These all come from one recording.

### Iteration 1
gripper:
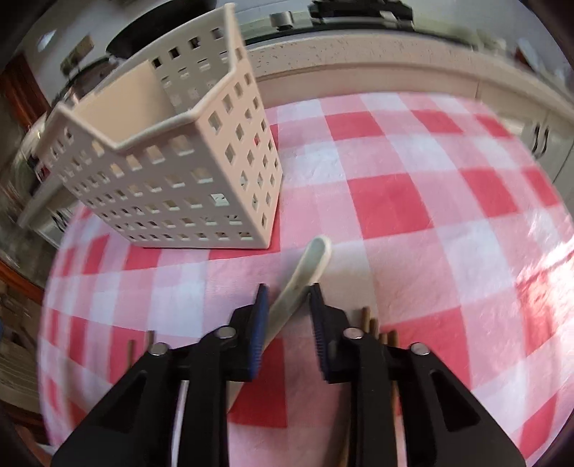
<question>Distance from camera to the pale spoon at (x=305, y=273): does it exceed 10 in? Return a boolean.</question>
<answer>false</answer>
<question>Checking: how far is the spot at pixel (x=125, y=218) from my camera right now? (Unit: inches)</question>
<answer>5 in</answer>
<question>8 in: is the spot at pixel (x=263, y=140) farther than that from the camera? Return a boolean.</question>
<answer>false</answer>

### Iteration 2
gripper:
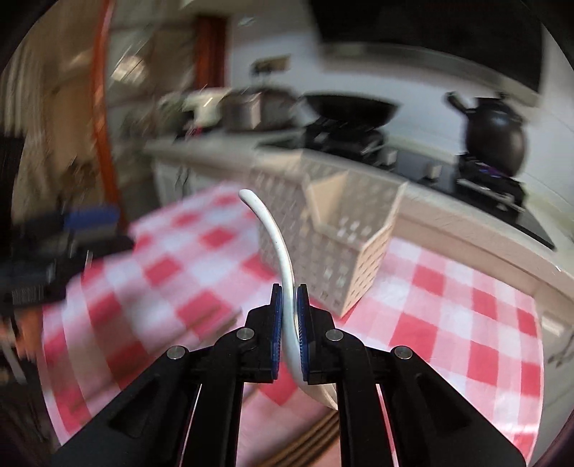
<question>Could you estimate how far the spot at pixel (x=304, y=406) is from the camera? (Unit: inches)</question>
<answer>6 in</answer>
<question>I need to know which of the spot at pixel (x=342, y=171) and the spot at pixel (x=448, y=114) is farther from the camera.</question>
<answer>the spot at pixel (x=448, y=114)</answer>
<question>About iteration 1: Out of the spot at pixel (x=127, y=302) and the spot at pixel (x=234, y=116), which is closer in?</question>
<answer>the spot at pixel (x=234, y=116)</answer>

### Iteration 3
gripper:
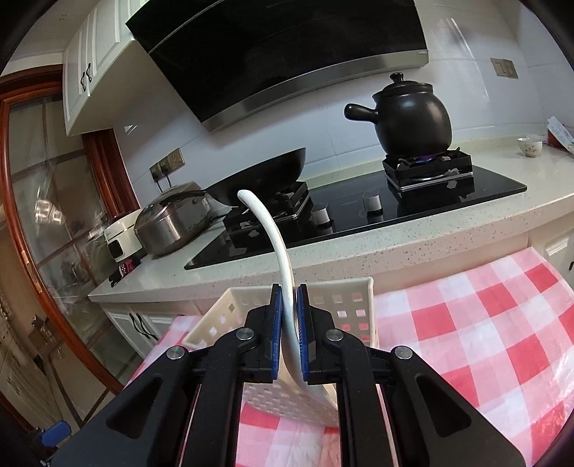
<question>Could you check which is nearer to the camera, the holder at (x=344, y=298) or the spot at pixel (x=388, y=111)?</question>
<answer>the holder at (x=344, y=298)</answer>
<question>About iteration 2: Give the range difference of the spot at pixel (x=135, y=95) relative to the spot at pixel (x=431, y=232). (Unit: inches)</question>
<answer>21 in</answer>
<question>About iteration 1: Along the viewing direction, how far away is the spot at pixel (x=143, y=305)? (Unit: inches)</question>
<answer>6 in</answer>
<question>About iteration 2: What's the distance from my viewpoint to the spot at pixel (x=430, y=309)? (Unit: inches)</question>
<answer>9 in</answer>
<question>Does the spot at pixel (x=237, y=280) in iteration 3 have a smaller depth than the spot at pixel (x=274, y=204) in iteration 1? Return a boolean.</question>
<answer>false</answer>
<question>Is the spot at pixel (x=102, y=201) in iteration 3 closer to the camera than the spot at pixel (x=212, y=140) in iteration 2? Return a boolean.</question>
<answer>false</answer>
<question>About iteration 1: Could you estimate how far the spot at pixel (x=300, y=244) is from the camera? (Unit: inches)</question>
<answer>6 in</answer>
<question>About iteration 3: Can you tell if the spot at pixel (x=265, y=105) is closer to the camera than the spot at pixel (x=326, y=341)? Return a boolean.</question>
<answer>false</answer>
